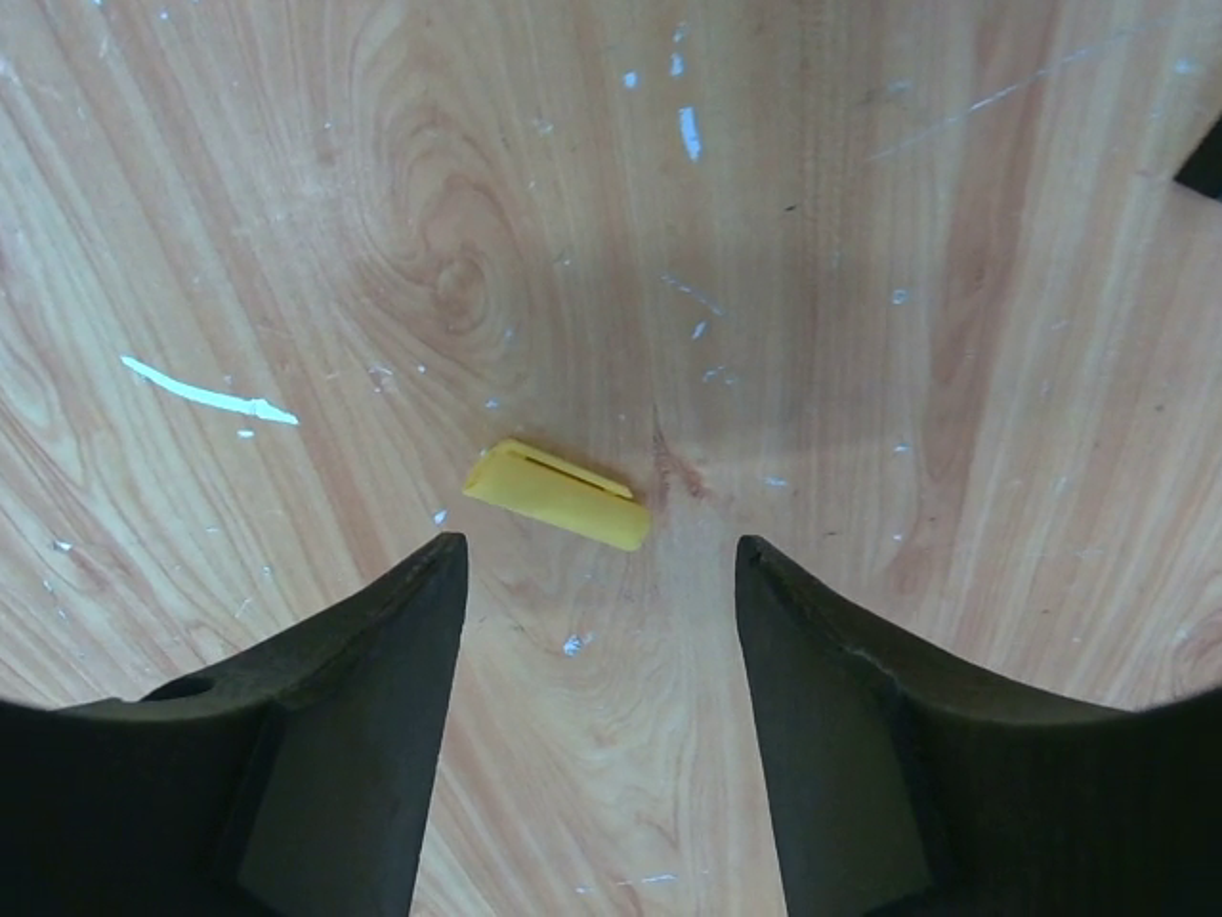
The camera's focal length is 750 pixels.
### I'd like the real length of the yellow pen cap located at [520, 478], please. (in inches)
Best guess, 1.6 inches.

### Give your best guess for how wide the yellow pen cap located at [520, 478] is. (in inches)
Approximately 0.6 inches.

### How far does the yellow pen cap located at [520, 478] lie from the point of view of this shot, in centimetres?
I'd say 16.0 centimetres.

